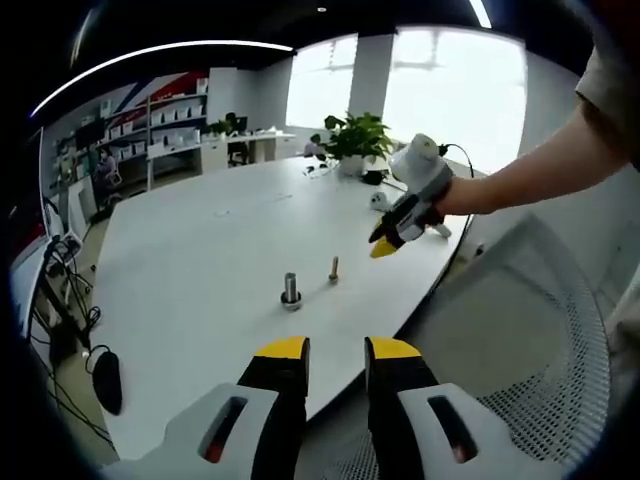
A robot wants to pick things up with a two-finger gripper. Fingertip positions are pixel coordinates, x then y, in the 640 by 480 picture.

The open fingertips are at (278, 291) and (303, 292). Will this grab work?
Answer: Yes

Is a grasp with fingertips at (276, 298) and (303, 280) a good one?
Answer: Yes

